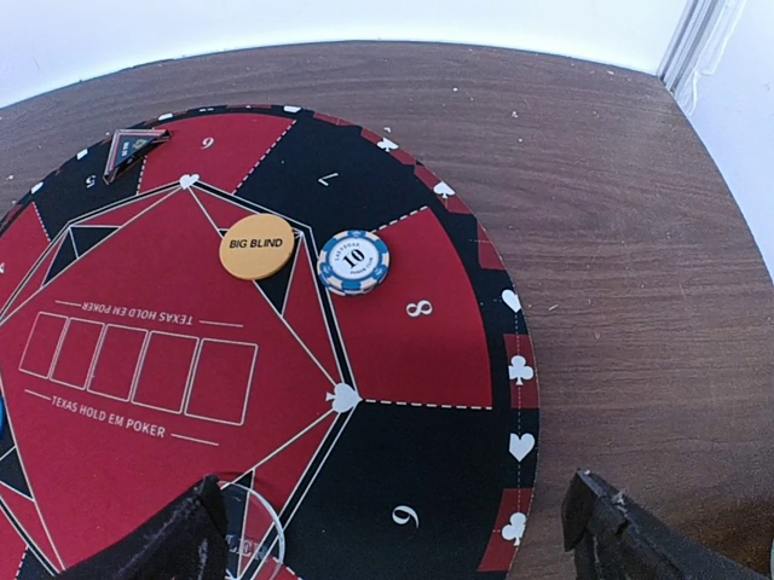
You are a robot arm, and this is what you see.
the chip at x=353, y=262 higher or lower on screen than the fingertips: higher
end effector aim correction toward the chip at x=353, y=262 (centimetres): left by 2.4, up by 0.7
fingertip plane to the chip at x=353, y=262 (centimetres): 15.4
